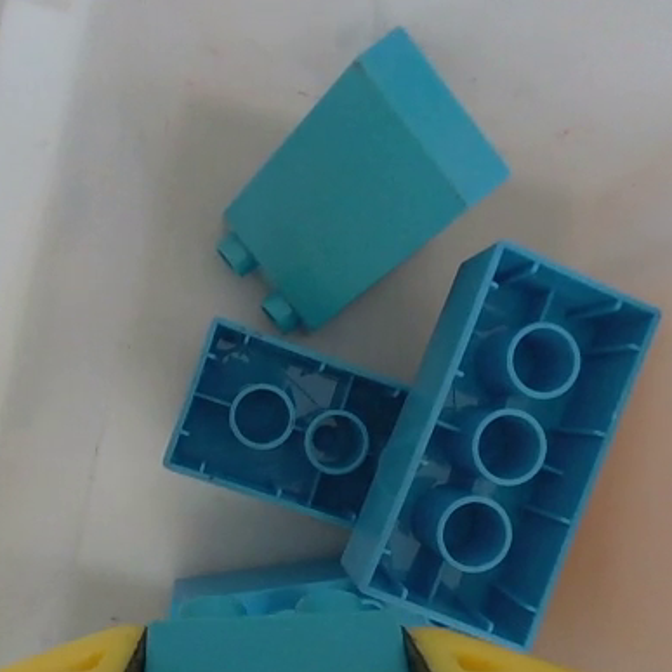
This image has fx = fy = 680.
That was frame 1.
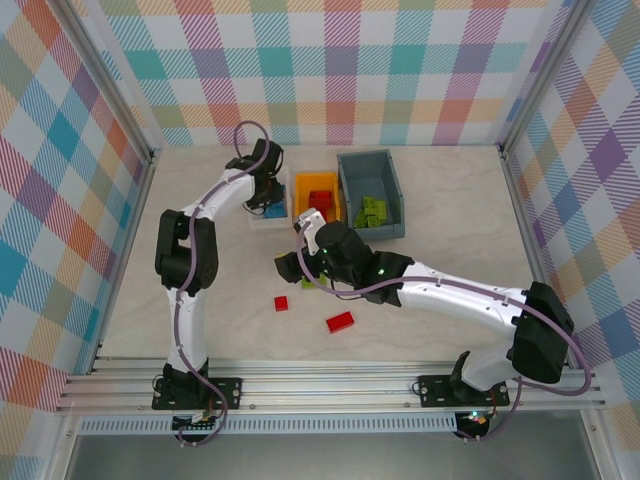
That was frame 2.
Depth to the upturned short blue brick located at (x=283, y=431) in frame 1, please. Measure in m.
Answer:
0.132 m
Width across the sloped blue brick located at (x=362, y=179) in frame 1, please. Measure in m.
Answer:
0.031 m
